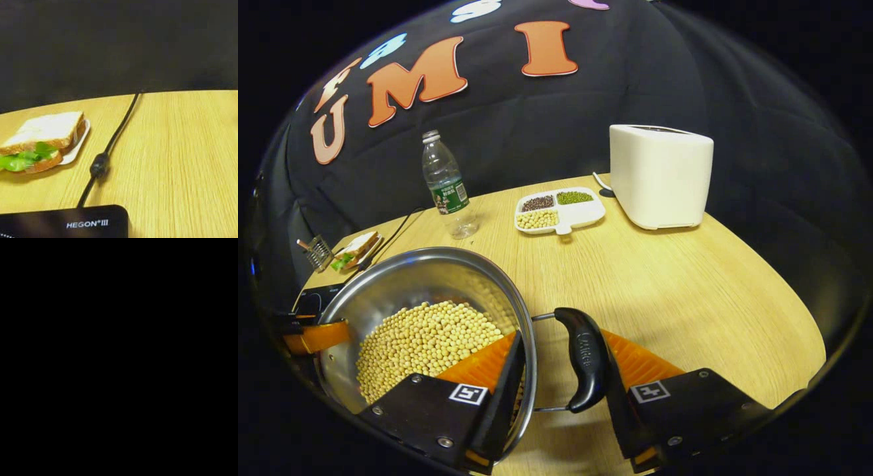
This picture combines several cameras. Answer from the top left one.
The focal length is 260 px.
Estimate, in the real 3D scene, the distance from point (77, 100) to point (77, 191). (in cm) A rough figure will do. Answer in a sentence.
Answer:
The Euclidean distance from point (77, 100) to point (77, 191) measures 42 centimeters.
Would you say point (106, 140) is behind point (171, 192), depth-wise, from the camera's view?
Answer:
Yes
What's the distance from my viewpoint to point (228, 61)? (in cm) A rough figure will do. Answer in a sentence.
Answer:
Point (228, 61) is at a depth of 56 centimeters.
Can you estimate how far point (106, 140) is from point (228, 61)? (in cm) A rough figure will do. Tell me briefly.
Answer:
Straight-line distance, point (228, 61) to point (106, 140): 36 centimeters.
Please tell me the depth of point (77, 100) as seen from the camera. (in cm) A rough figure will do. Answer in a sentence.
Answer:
The range from the camera to point (77, 100) is 69 centimeters.
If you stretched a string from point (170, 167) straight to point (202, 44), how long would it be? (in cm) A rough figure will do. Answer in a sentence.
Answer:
In the real scene, point (170, 167) and point (202, 44) are separated by 38 centimeters, point to point.
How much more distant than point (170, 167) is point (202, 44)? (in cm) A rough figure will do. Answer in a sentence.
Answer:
The range offset of point (202, 44) beyond point (170, 167) is 24 centimeters.
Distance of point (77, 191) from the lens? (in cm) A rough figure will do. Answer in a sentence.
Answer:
The depth of point (77, 191) is 30 centimeters.
